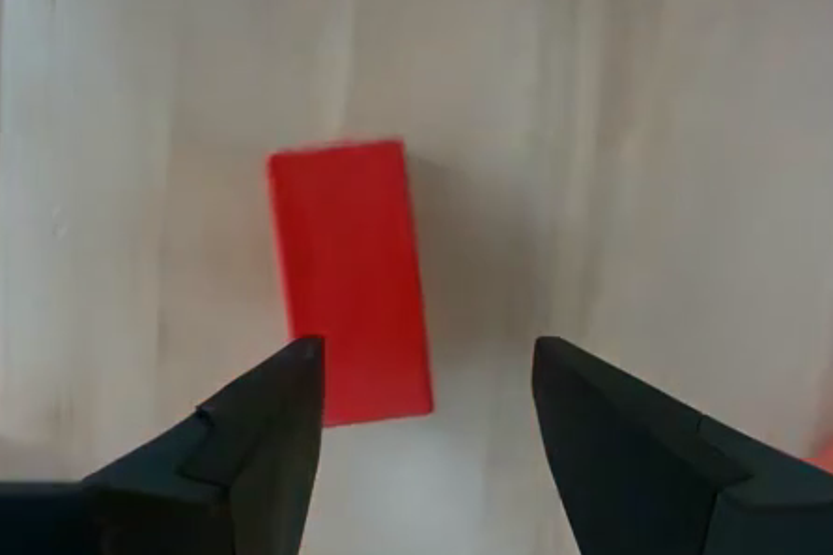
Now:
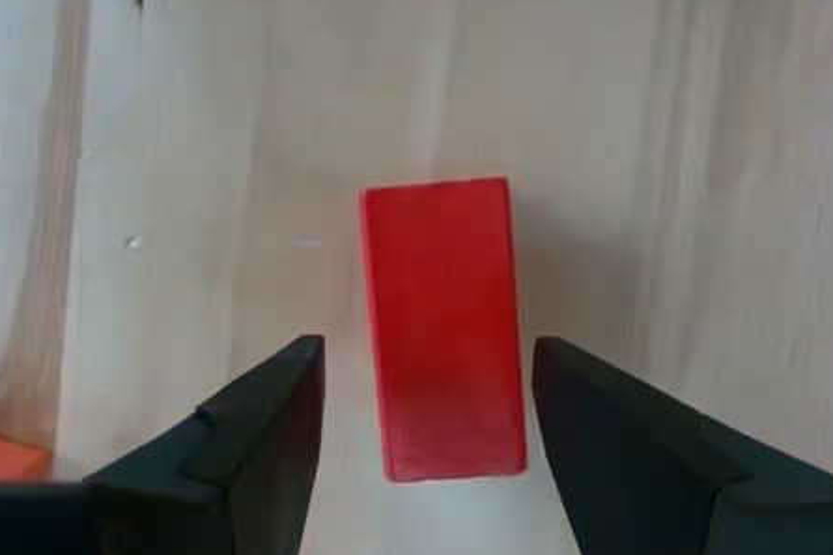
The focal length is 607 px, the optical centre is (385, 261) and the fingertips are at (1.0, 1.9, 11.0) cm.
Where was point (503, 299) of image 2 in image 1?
[400, 254]
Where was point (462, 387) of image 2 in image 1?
[368, 338]
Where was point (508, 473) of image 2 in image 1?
[414, 416]
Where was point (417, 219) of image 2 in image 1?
[321, 184]
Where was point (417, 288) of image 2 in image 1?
[321, 247]
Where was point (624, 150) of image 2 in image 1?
[518, 115]
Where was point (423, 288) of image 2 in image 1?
[326, 247]
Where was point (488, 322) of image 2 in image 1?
[388, 276]
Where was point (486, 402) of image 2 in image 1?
[391, 351]
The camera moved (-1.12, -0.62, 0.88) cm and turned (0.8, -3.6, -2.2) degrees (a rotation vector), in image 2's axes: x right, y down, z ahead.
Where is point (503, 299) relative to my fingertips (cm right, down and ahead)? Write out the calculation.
In image 1: (400, 254)
Lens distortion: small
With the camera's turn undone = (400, 254) rotated by (-0.8, 3.6, 2.2) degrees = (438, 264)
Parallax in x = 438 - 503 = -65 px
Pixels from centre = 438 - 385 = 53 px
Depth = (focal length · move right - pixels from centre · move ahead) / parallax = (607 · (-1.12) - 53 · 0.88) / (-65) = (-679.84 - 46.64) / (-65) = -726.48 / (-65) = 11.2 cm
Right of the camera = (x - centre x) · depth / focal length = (503 - 385) · 11.2 / 607 = 2.2 cm
Down from the camera = (y - centre y) · depth / focal length = (299 - 261) · 11.2 / 607 = 0.7 cm
Offset = (right, down, depth) - fingertips = (2.2, 0.7, 11.2) - (1.0, 1.9, 11.0) = (1.2, -1.2, 0.2) cm
Is that point where the fingertips would close? maybe
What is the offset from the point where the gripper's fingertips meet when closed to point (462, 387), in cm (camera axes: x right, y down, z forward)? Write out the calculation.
In image 1: (368, 338)
Lens distortion: small
With the camera's turn undone = (368, 338) rotated by (-0.8, 3.6, 2.2) degrees = (403, 347)
Parallax in x = 403 - 462 = -59 px
Pixels from centre = 403 - 385 = 18 px
Depth = (focal length · move right - pixels from centre · move ahead) / parallax = (607 · (-1.12) - 18 · 0.88) / (-59) = (-679.84 - 15.84) / (-59) = -695.68 / (-59) = 11.8 cm
Right of the camera = (x - centre x) · depth / focal length = (462 - 385) · 11.8 / 607 = 1.5 cm
Down from the camera = (y - centre y) · depth / focal length = (387 - 261) · 11.8 / 607 = 2.4 cm
Offset = (right, down, depth) - fingertips = (1.5, 2.4, 11.8) - (1.0, 1.9, 11.0) = (0.5, 0.5, 0.8) cm
Is that point where the fingertips would close? maybe
